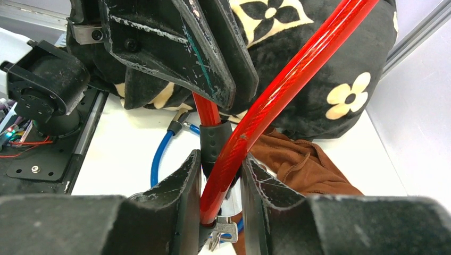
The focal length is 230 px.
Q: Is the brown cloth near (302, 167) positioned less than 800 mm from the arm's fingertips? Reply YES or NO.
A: YES.
